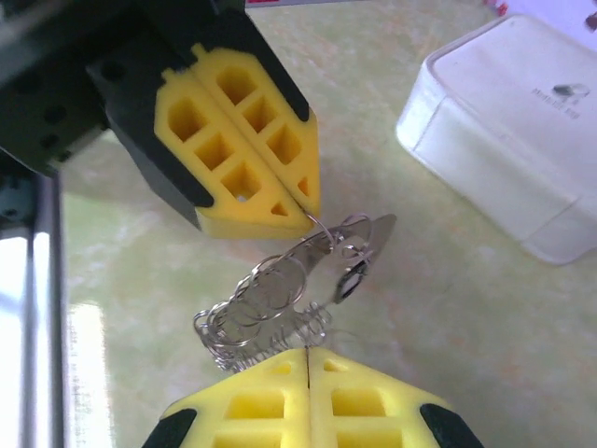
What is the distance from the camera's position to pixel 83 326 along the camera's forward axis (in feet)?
0.966

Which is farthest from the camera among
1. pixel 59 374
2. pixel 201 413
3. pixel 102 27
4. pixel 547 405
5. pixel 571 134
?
pixel 571 134

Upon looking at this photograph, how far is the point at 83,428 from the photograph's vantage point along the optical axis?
260 mm

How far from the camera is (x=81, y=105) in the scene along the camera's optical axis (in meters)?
0.113

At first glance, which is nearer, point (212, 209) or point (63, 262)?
point (212, 209)

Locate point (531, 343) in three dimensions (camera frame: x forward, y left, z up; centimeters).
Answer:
(33.4, -21.4, -11.1)

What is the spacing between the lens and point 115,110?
3.73 inches

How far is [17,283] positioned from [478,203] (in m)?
0.453

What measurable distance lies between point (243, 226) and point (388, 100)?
1.409 ft

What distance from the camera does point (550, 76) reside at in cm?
39.6

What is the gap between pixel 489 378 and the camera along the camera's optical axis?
0.313 metres

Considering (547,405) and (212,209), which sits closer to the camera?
(212,209)

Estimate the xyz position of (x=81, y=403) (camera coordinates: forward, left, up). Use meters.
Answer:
(0.267, 0.163, -0.133)

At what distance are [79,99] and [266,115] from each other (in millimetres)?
57

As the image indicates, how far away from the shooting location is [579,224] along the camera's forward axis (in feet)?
1.071

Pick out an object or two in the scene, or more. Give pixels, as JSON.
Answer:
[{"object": "keyring", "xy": [270, 303]}, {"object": "flat metal blade", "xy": [375, 231]}]

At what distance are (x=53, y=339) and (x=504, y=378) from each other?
14.94 inches

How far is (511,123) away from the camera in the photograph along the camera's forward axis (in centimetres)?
35.1
